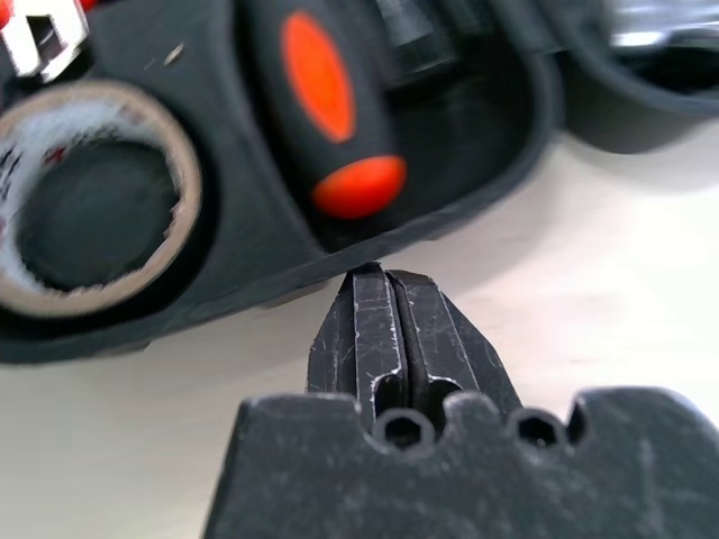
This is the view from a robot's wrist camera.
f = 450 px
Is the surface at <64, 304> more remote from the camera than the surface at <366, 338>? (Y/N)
Y

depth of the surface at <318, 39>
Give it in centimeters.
11.2 centimetres, roughly.

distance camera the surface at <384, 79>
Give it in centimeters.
12.1 centimetres, roughly.

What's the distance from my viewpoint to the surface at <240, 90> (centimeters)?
It's about 11.2 centimetres away.

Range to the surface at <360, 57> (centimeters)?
11.5 centimetres or so.

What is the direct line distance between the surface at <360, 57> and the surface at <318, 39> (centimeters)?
The distance is about 1.1 centimetres.

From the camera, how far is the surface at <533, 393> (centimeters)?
About 11.7 centimetres.

